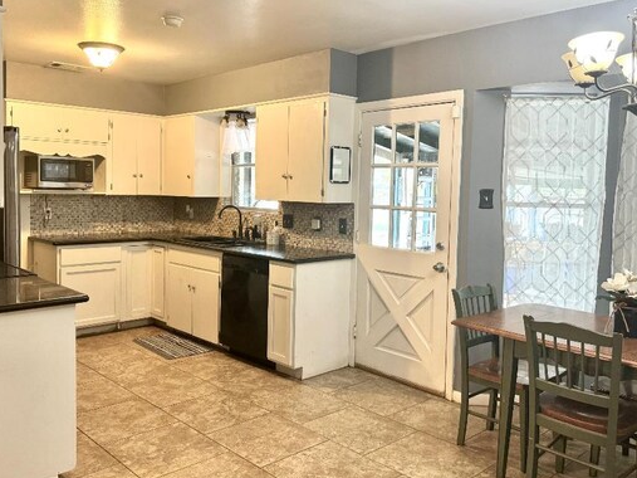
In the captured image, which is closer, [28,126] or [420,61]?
[420,61]

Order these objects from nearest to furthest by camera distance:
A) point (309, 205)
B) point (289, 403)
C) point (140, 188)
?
point (289, 403) < point (309, 205) < point (140, 188)

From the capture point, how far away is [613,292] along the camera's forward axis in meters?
2.83

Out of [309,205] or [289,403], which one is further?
[309,205]

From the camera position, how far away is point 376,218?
4.37 metres

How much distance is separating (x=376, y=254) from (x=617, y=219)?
162 cm

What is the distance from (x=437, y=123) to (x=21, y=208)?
153 inches

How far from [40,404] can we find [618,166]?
3.69m

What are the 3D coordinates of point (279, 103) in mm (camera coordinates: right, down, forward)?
(-319, -1102, 4581)

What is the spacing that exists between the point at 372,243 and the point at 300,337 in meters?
0.90

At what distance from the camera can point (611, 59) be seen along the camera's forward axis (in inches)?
92.9

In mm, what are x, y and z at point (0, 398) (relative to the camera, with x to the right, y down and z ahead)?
(-1360, 680, 2396)

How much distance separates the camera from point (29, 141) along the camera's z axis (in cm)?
499

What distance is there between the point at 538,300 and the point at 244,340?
2.25m

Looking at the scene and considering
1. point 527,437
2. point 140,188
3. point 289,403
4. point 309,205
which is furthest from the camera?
point 140,188

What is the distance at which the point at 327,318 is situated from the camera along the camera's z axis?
441 centimetres

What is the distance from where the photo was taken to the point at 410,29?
147 inches

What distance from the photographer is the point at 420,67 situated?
401 cm

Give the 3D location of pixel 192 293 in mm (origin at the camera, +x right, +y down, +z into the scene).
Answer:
(-1145, 496, 5137)

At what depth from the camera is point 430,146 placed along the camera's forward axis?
397 centimetres

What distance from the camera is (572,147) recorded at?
394 centimetres

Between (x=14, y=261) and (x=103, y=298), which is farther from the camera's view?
(x=103, y=298)

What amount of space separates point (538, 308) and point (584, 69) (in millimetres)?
1475
